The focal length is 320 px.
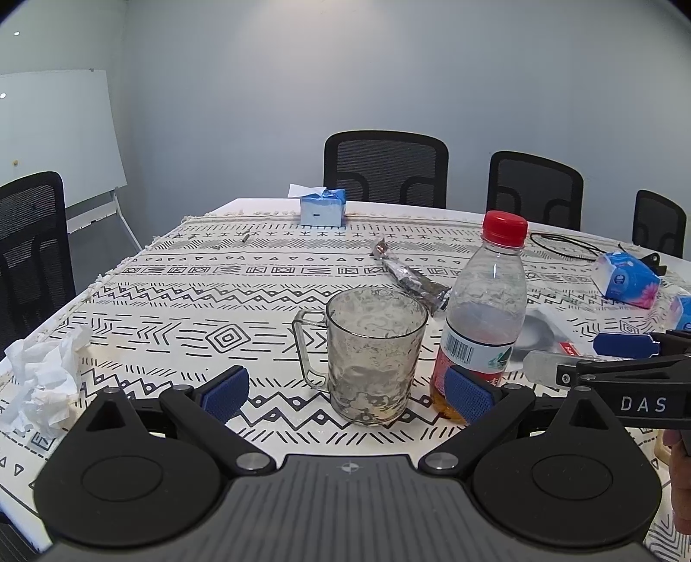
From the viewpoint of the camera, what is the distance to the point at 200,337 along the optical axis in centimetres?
34.8

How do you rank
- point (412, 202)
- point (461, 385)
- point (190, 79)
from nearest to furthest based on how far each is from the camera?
point (461, 385) → point (412, 202) → point (190, 79)

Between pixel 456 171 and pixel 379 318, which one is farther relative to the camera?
pixel 456 171

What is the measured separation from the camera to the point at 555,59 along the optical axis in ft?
3.823

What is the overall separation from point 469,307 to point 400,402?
0.097 meters

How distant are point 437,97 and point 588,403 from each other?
1.783 m

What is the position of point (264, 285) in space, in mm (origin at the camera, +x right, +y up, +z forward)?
(-126, 16, 472)

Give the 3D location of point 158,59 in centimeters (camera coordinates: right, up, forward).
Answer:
(-121.2, 151.5, 135.6)

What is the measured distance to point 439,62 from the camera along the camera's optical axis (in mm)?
1334

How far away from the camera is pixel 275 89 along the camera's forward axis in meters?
1.477

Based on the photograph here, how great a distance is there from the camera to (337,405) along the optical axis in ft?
0.842

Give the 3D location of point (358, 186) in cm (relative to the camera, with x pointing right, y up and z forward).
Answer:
(3.9, 38.7, 109.4)

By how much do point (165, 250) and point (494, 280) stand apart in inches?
24.90

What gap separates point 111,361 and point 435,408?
1.152 feet

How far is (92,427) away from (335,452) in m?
0.193

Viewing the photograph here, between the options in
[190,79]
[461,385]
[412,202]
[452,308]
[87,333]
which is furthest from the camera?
[190,79]

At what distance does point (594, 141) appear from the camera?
1322 millimetres

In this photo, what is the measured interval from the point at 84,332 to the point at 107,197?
1752mm

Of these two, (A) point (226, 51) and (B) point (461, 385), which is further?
(A) point (226, 51)

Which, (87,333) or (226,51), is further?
(226,51)

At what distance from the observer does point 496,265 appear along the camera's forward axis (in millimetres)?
203

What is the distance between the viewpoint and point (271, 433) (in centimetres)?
24.0

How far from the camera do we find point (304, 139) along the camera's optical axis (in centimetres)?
160.0
